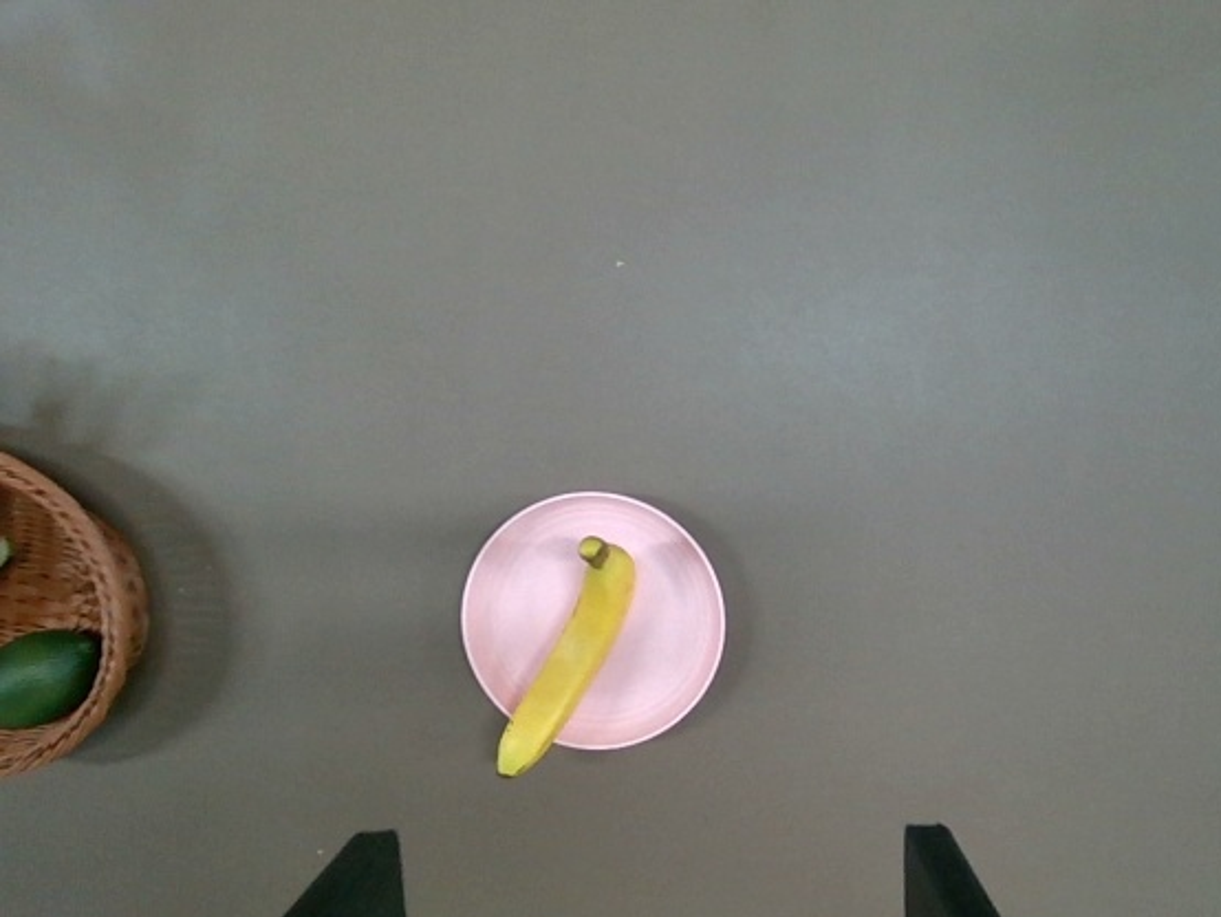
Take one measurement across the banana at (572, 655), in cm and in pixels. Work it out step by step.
True size ≈ 18.3 cm
Endpoints: (526, 770), (617, 545)
Size in the image = √((617 - 526)² + (770 - 545)²) = 243 px
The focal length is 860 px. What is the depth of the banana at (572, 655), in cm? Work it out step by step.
Distance from the camera = focal length · true size / size in the image = 860 · 18.3 / 243 = 64.8 cm
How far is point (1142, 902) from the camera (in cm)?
68.7
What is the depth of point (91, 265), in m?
0.630
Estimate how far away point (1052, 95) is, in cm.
60.4
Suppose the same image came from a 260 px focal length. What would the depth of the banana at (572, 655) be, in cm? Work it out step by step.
Distance from the camera = focal length · true size / size in the image = 260 · 18.3 / 243 = 19.6 cm
